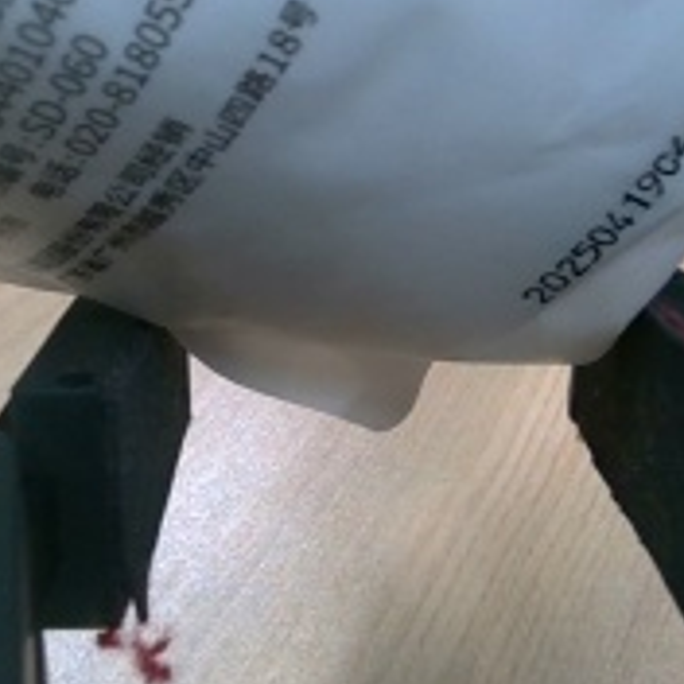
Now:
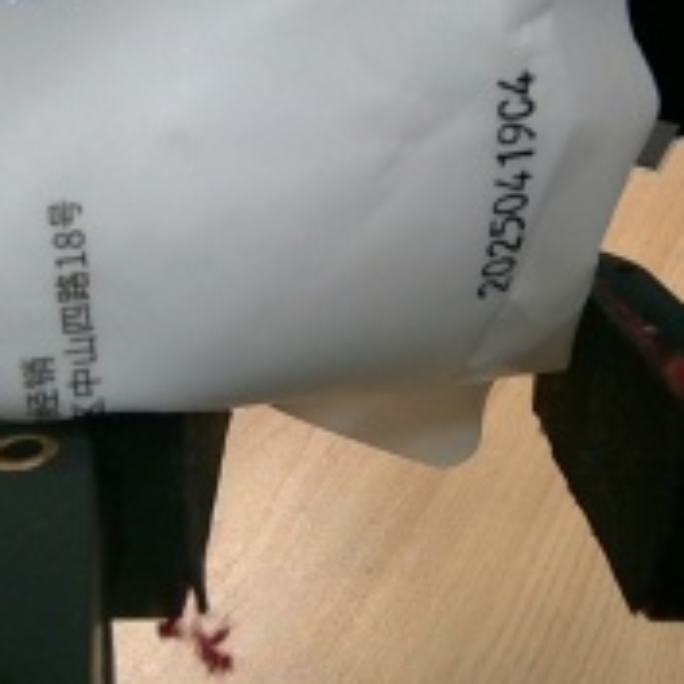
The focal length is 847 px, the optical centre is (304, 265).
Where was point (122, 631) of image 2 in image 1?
hidden
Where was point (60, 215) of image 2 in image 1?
moved
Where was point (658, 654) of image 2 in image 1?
hidden
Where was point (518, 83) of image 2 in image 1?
moved
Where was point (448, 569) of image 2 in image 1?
[437, 401]
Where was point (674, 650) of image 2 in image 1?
out of view
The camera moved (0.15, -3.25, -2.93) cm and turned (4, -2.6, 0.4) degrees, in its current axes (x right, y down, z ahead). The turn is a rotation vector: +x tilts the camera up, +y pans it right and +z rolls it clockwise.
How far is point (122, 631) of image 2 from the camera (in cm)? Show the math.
Match in image 1: hidden, so can't triangulate
Depth by eye ≈ 19.0 cm
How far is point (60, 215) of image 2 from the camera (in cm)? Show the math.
Match in image 1: it moved, so can't triangulate
Depth by eye ≈ 6.2 cm
